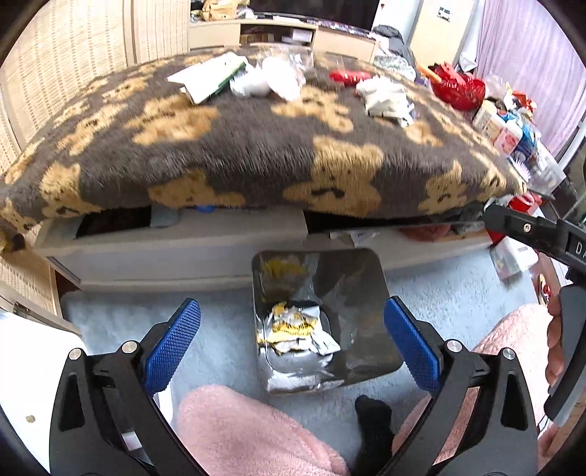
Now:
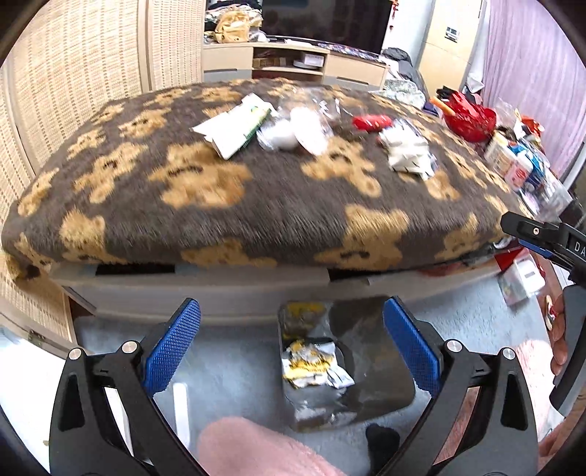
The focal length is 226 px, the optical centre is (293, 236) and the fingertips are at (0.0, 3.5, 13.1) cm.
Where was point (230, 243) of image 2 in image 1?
[194, 174]
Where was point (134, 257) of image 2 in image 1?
[106, 200]
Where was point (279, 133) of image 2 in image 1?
[251, 81]
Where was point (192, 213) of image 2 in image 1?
[159, 147]
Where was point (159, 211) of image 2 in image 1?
[129, 150]
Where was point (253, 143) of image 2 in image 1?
[226, 92]
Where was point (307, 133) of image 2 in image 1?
[278, 79]
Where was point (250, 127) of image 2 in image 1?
[223, 77]
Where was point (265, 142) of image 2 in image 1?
[237, 89]
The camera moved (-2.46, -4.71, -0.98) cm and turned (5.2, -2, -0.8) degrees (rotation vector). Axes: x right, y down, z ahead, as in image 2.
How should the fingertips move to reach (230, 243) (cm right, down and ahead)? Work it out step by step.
Same point in image 1: (194, 174)
Lens distortion: too large to triangulate
Depth by eye ≈ 20.3 cm
Right of the camera ≈ -5.8 cm
Down from the camera ≈ 0.7 cm
From the fingertips = (right, down, depth) - fingertips = (-5.8, 0.7, 20.3) - (0.0, 3.5, 13.1) = (-5.8, -2.8, 7.2) cm
Between the fingers? no
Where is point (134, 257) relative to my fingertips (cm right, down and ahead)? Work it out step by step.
Same point in image 1: (106, 200)
Lens distortion: too large to triangulate
Depth by eye ≈ 19.6 cm
Right of the camera ≈ -16.9 cm
Down from the camera ≈ 2.3 cm
From the fingertips = (right, down, depth) - fingertips = (-16.9, 2.3, 19.6) - (0.0, 3.5, 13.1) = (-16.9, -1.2, 6.5) cm
Between the fingers? no
